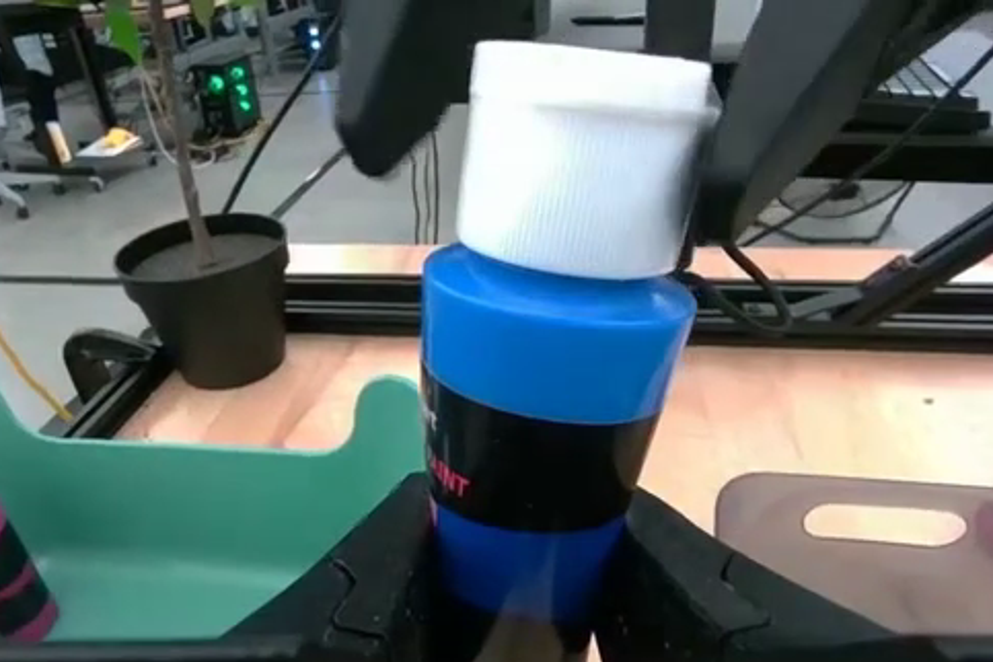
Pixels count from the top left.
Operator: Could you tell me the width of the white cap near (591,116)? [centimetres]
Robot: Looks like 2.4 cm.
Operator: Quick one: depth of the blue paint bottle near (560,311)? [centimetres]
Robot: It's 6.9 cm away.
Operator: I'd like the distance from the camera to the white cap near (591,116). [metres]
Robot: Its depth is about 0.065 m.
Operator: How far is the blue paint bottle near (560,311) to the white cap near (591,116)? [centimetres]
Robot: The distance is about 1.9 cm.
